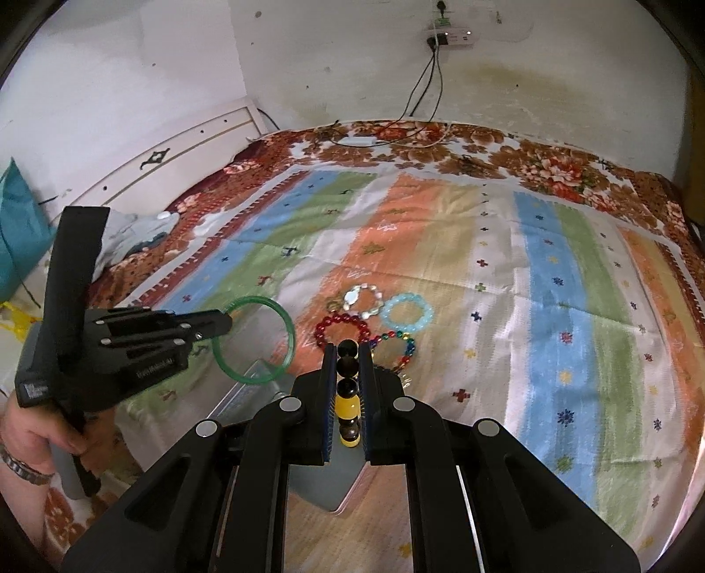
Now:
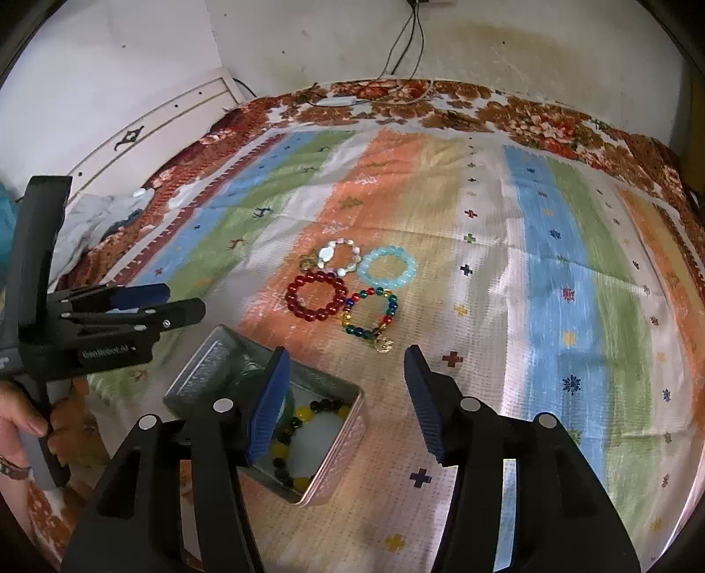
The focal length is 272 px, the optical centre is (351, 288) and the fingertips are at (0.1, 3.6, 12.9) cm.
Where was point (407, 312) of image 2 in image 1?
[423, 354]
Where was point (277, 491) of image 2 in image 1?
[311, 502]
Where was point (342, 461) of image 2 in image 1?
[364, 481]
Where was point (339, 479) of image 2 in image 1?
[361, 496]
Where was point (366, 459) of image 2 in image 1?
[385, 480]
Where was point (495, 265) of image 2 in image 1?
[502, 312]
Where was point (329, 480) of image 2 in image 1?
[353, 496]
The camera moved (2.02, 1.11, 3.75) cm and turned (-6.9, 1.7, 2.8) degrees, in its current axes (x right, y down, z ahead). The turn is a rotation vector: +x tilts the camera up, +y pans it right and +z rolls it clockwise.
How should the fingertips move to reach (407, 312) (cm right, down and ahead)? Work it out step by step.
In image 1: (423, 354)
Lens distortion: small
With the camera's turn undone = (423, 354) rotated by (6.9, -1.7, -2.8) degrees = (415, 317)
Parallax in x = 415 - 407 = 8 px, too small to triangulate
Depth by eye ≈ 27.7 cm
Right of the camera = (x - centre x) · depth / focal length = (407 - 351) · 27.7 / 272 = 5.7 cm
Down from the camera = (y - centre y) · depth / focal length = (312 - 288) · 27.7 / 272 = 2.4 cm
Offset = (right, down, depth) - fingertips = (5.7, 2.4, 27.7) - (0.1, 3.6, 12.9) = (5.6, -1.2, 14.8) cm
Is that point where the fingertips would close? no
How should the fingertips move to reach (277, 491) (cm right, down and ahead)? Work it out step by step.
In image 1: (311, 502)
Lens distortion: too large to triangulate
Depth by eye ≈ 12.7 cm
Right of the camera ≈ -4.5 cm
Down from the camera ≈ 12.4 cm
Offset = (right, down, depth) - fingertips = (-4.5, 12.4, 12.7) - (0.1, 3.6, 12.9) = (-4.6, 8.8, -0.2) cm
Is that point where the fingertips would close? no
